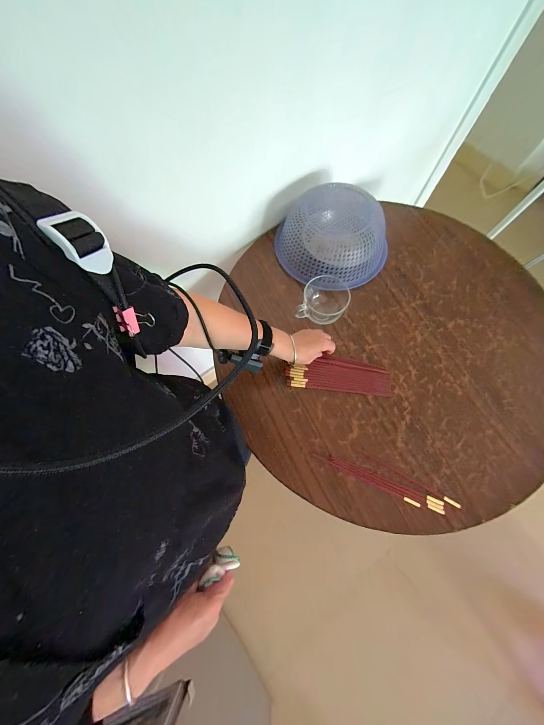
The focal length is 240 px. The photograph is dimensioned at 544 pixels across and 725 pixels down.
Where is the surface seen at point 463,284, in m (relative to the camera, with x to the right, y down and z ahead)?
(0.513, -0.209, 0.644)

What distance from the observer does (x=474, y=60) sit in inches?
26.68

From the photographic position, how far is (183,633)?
0.983 ft

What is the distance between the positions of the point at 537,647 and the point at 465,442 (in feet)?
4.556

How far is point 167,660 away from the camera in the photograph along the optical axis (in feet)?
0.944

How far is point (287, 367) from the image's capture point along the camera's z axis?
56.5 cm

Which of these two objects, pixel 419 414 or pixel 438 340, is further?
pixel 438 340

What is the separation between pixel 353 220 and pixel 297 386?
0.420 metres

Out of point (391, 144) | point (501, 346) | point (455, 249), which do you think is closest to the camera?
point (501, 346)

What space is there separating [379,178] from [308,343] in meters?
0.916

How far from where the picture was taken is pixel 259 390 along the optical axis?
559 mm

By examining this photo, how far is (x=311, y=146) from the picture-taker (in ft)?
2.470

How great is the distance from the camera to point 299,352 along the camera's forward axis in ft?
1.619

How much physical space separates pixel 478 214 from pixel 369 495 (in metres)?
1.608

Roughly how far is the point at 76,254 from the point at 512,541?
2.109m

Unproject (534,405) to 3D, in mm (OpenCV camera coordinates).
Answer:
(594, 98, 545)

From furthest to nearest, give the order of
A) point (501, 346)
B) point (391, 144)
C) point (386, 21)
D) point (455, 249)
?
point (391, 144) → point (455, 249) → point (501, 346) → point (386, 21)

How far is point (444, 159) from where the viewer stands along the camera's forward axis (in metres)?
1.061

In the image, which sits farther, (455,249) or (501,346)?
(455,249)

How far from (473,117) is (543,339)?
911 millimetres

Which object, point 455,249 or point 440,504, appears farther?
point 455,249

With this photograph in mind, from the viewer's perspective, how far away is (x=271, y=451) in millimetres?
525

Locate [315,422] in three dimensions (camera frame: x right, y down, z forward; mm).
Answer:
(98, 134, 541)
